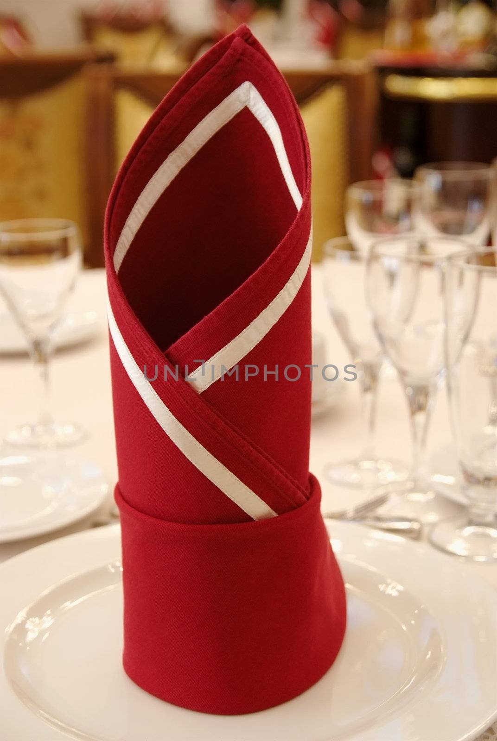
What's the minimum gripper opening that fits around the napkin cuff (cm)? 8.3
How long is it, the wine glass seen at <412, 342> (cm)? 15.0
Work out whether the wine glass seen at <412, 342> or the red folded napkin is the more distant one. wine glass
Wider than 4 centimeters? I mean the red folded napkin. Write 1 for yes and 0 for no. 1
